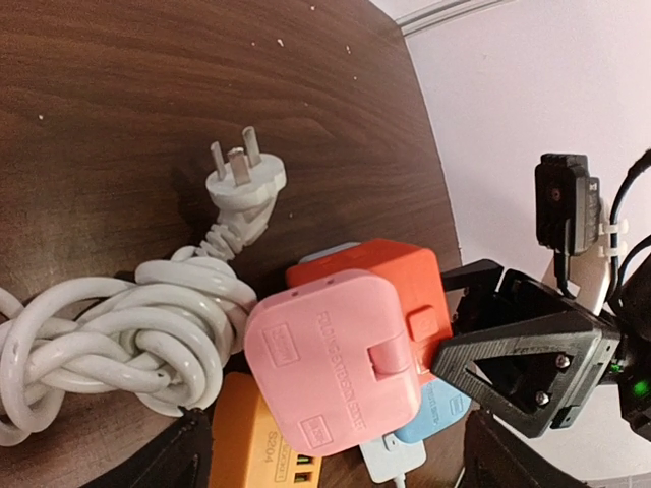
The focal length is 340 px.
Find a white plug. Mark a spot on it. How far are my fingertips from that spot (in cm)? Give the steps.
Where the fingertips would meet: at (337, 431), depth ≈ 9.3 cm
White plug: at (245, 185), depth ≈ 13.4 cm
Ahead = object depth - fingertip depth = 13.4 - 9.3 = 4.1 cm
Right of the fingertips ≈ -3.7 cm
Down from the fingertips ≈ -8.1 cm
Distance = √(ahead² + right² + down²) = √(4.1² + (-3.7)² + (-8.1)²) = 9.8 cm
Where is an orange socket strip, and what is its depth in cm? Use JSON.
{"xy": [410, 266], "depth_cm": 12.9}
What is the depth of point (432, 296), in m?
0.132
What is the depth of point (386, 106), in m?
0.358
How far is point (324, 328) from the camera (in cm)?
10.9
